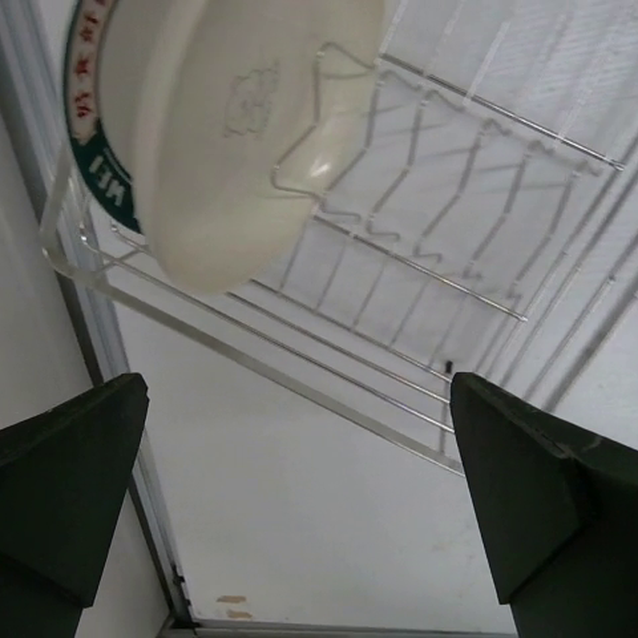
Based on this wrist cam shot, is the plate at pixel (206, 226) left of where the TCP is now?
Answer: yes
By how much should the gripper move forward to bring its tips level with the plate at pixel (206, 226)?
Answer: roughly 123 mm
